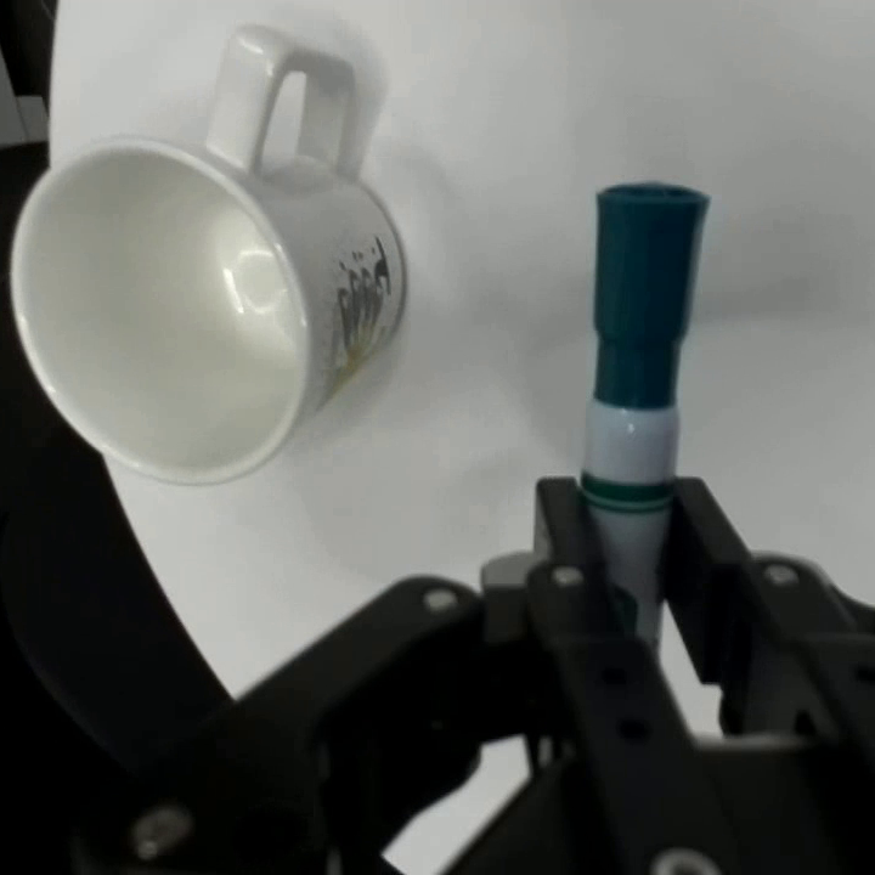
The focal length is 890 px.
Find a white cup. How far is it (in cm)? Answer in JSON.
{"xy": [195, 309], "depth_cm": 30.0}
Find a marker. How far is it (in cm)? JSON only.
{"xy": [649, 286], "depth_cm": 14.1}
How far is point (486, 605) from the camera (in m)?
0.127
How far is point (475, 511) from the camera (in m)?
0.326
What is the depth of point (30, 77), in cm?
107.3
